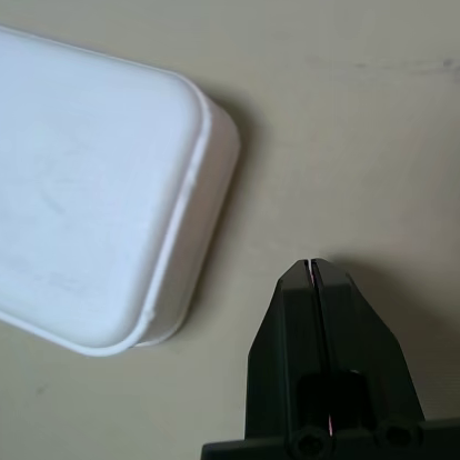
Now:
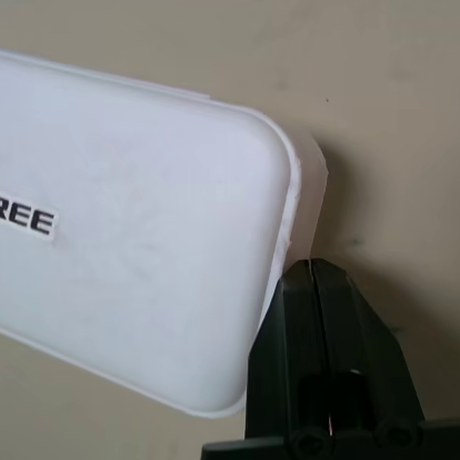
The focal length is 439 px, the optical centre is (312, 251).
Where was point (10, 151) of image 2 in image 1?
out of view
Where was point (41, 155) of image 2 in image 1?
out of view
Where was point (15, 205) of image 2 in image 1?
out of view
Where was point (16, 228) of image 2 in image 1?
out of view
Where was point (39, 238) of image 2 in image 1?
out of view
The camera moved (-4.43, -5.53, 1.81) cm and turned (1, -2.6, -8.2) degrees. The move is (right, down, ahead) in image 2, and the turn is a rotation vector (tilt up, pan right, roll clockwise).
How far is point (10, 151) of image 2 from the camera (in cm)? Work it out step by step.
Same point in image 1: out of view, so can't triangulate
Estimated depth ≈ 13.7 cm
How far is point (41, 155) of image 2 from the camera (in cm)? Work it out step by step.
Same point in image 1: out of view, so can't triangulate
Estimated depth ≈ 13.4 cm
